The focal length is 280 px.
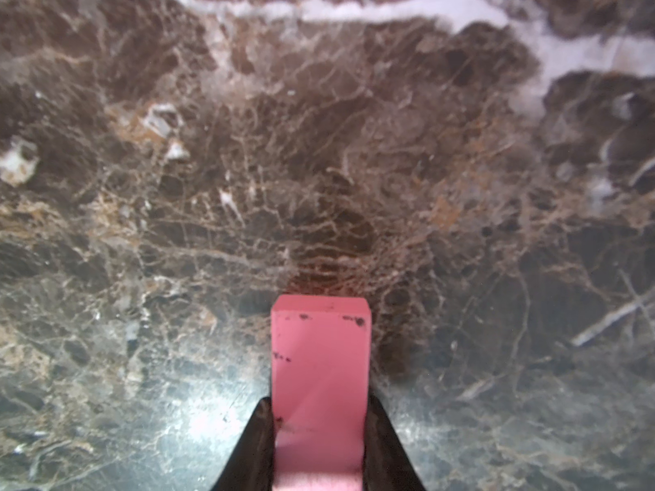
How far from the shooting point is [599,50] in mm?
82

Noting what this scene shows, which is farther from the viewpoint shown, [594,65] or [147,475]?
[147,475]

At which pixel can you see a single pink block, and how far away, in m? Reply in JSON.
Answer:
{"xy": [320, 361], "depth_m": 0.079}

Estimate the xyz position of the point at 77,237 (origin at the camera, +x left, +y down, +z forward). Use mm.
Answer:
(87, -3, 92)

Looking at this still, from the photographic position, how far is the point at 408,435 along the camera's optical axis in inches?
3.87

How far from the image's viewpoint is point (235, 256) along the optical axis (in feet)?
0.301

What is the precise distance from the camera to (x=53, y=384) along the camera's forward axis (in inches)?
3.92

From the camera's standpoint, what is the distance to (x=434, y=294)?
0.301 ft

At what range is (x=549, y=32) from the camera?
8.2 cm

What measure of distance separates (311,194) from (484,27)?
6.6 centimetres

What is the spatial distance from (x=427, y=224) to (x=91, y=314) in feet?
0.397

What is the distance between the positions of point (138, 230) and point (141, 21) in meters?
0.060

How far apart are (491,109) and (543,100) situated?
0.047 ft

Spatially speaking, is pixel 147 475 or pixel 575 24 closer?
pixel 575 24

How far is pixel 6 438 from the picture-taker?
10.3cm

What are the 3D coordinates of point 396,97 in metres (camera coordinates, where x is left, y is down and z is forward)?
(-0.020, -0.041, 0.084)

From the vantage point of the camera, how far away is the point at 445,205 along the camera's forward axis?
0.088 m

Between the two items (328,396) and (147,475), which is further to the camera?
(147,475)
